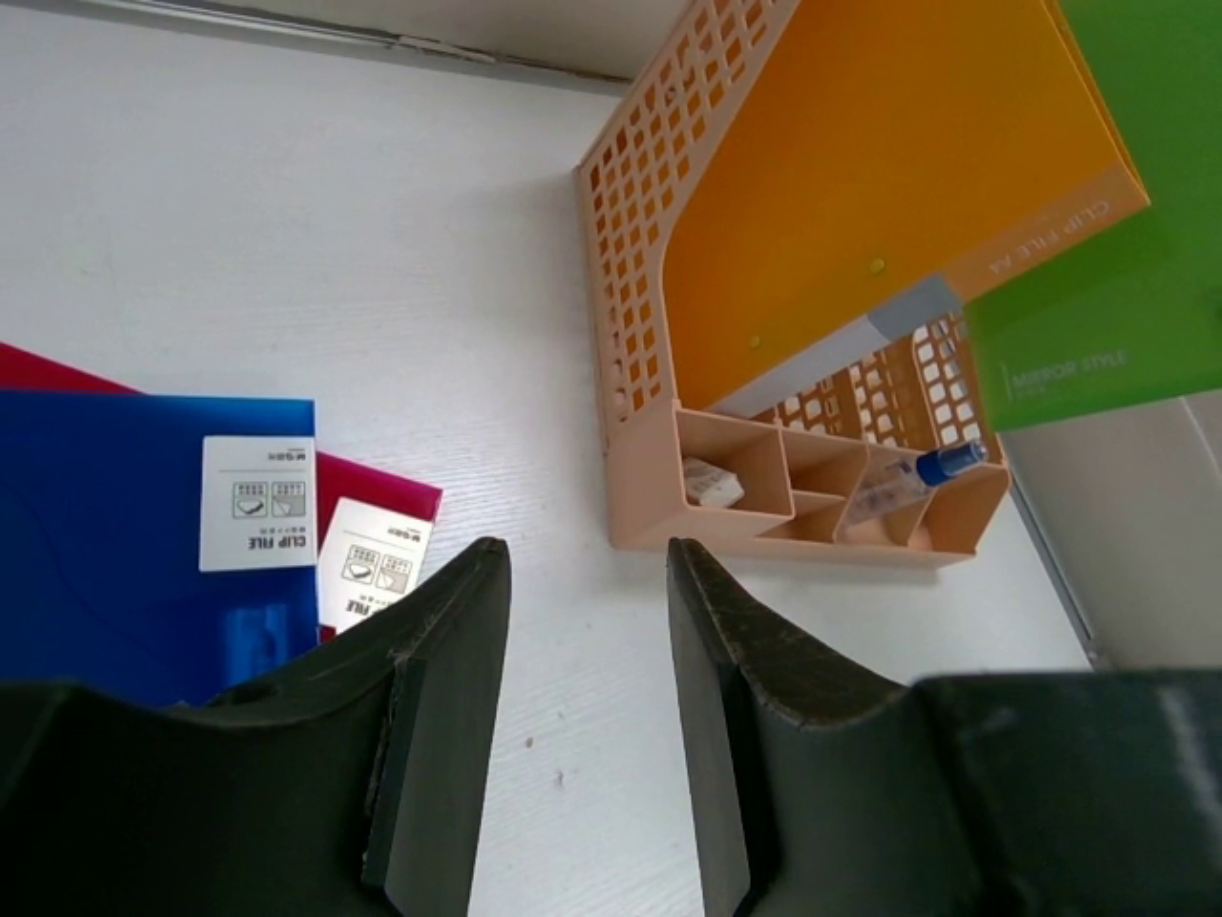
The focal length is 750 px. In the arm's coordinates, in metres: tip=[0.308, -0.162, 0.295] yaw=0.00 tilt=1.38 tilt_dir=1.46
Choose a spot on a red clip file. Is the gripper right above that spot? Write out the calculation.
Red clip file: at (39, 375)
Spot straight below the gripper: (337, 726)
Gap right in the picture ≈ -0.166 m
Gap up in the picture ≈ 0.151 m
Picture right, in the arm's axes = (cos(yaw), sin(yaw)) = (cos(0.00), sin(0.00)) = (1.000, 0.000)
Picture up, in the arm's axes = (-sin(yaw), cos(yaw)) = (0.000, 1.000)
Move = gap right * picture right + gap up * picture up = -0.166 * (1.000, 0.000) + 0.151 * (0.000, 1.000) = (-0.166, 0.151) m
Goal = tip + move = (0.308, -0.162) + (-0.166, 0.151) = (0.142, -0.011) m
Length of the move = sqrt((-0.166)^2 + 0.151^2) = 0.224 m
Lined up (within 0.02 m)? 0.224 >= 0.02, so no
